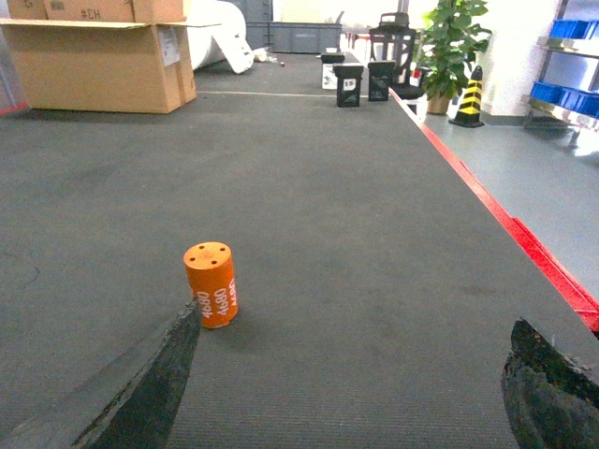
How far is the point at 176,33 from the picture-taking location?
1145mm

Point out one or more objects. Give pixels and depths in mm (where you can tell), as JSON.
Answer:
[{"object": "potted plant", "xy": [449, 42]}, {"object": "striped cone", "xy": [470, 94]}, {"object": "orange cap", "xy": [212, 283], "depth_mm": 353}]

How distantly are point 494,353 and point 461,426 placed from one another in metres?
0.092

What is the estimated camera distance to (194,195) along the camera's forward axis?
663mm

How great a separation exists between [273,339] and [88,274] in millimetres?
253

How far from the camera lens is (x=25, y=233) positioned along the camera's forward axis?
53.8cm

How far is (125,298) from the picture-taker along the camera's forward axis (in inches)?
16.55

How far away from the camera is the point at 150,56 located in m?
1.051

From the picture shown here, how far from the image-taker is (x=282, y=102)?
51.98 inches

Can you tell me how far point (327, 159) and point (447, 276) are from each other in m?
0.448

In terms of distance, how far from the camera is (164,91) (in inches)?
43.30

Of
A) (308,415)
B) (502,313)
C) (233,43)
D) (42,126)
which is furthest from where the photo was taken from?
(233,43)

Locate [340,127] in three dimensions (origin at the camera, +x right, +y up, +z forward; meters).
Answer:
(0.096, 0.298, 1.054)

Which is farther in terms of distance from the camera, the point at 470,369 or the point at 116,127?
the point at 116,127

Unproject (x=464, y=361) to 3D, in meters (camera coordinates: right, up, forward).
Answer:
(0.150, -0.121, 0.355)

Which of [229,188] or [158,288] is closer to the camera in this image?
[158,288]

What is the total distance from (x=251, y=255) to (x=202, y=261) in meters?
0.147

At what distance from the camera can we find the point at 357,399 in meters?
0.320
